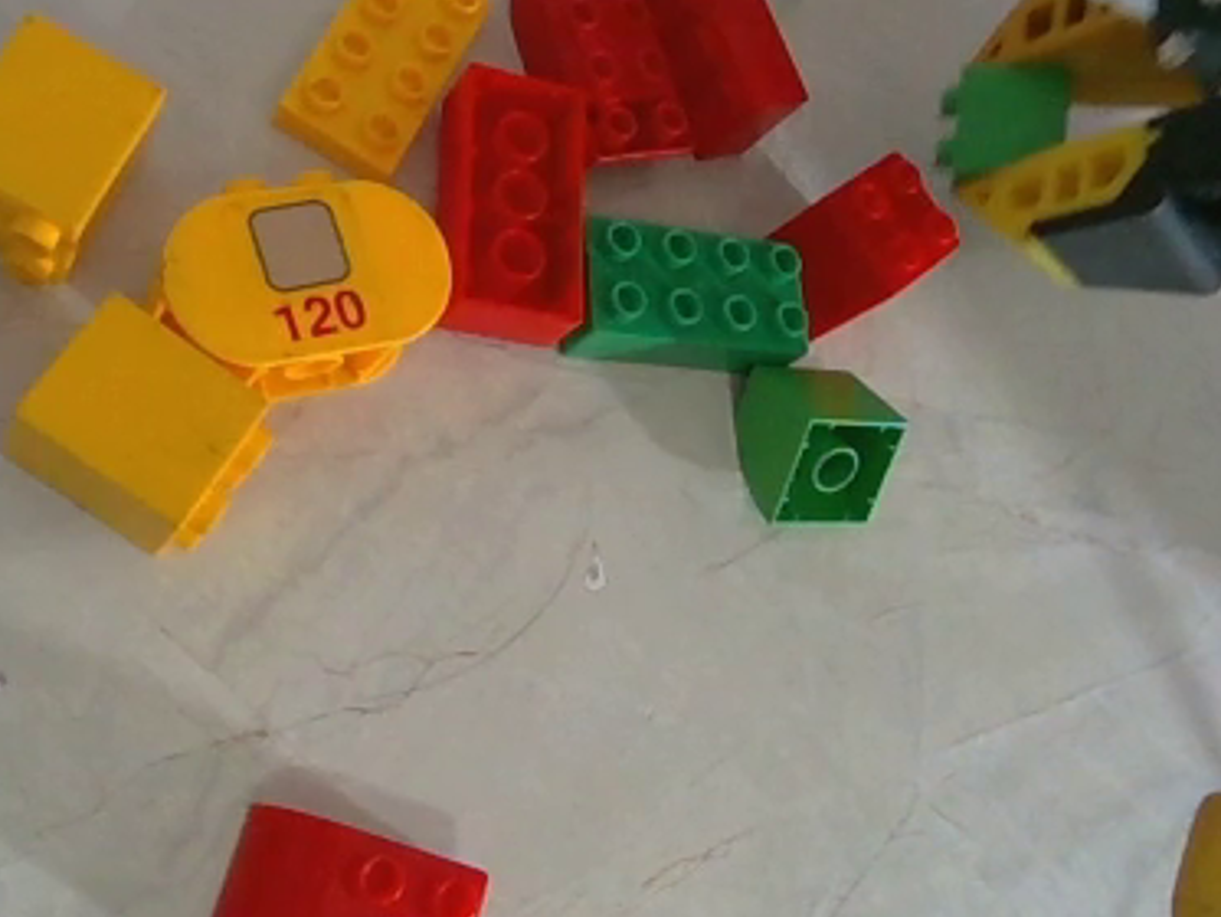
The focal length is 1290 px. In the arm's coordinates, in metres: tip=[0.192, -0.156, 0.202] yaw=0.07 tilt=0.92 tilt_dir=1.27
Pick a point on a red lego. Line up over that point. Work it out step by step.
Red lego: pixel (332, 915)
Going straight down, the gripper lands at: (118, 888)
Offset right in the picture ≈ 0.038 m
Offset up in the picture ≈ -0.006 m
Picture right, in the arm's axes = (cos(yaw), sin(yaw)) = (cos(0.07), sin(0.07)) = (0.998, 0.070)
Picture up, in the arm's axes = (-sin(yaw), cos(yaw)) = (-0.070, 0.998)
Move = offset right · picture right + offset up · picture up = 0.038 · (0.998, 0.070) + (-0.006) · (-0.070, 0.998) = (0.038, -0.003) m
Target = tip + move = (0.192, -0.156) + (0.038, -0.003) = (0.230, -0.159) m
Length of the move = √(0.038² + (-0.003)²) = 0.038 m
Lined up already (within 0.02 m)? 0.038 ≥ 0.02, so no
